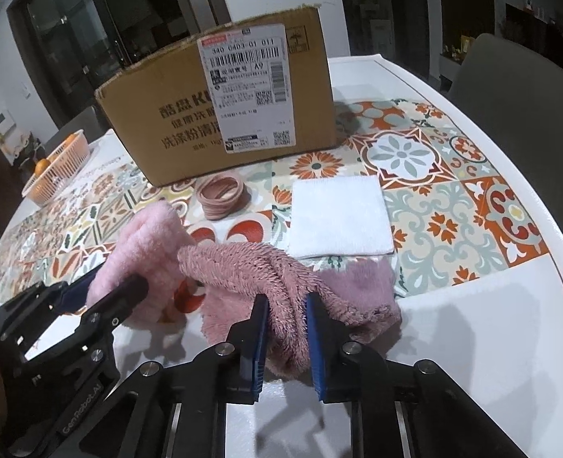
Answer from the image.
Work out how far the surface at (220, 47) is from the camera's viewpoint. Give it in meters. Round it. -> 0.16 m
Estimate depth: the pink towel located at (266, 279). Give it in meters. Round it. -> 0.12 m
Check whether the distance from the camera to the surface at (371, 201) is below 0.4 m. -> Yes
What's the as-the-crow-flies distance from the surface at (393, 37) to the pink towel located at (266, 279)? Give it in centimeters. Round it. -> 363 cm
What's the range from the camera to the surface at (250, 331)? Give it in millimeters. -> 86 mm
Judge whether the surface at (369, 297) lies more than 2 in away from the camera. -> Yes
